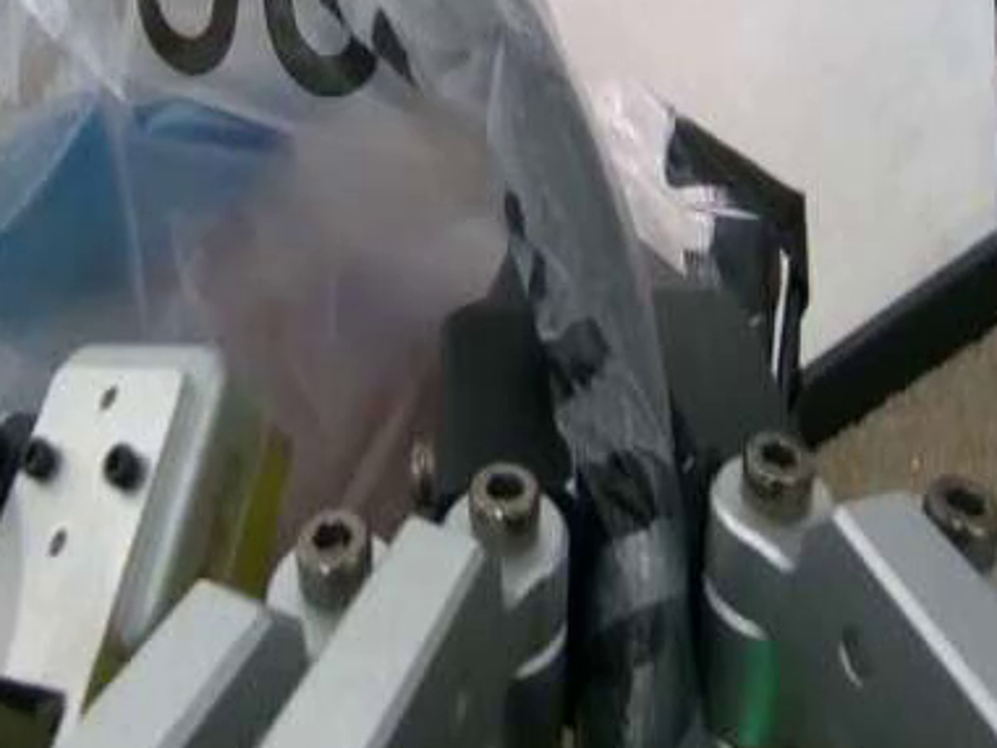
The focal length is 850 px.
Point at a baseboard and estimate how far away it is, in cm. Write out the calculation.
Position in the image: (938, 317)
Edges: (897, 299), (944, 359)
Size in the image = √((944 − 897)² + (359 − 299)²) = 76 px
Physical size ≈ 5.0 cm
Distance from the camera = focal length × physical size ÷ size in the image = 850 × 5.0 ÷ 76 = 55.9 cm
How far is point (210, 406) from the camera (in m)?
0.143
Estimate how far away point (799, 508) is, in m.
0.090
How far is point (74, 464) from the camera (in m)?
0.144
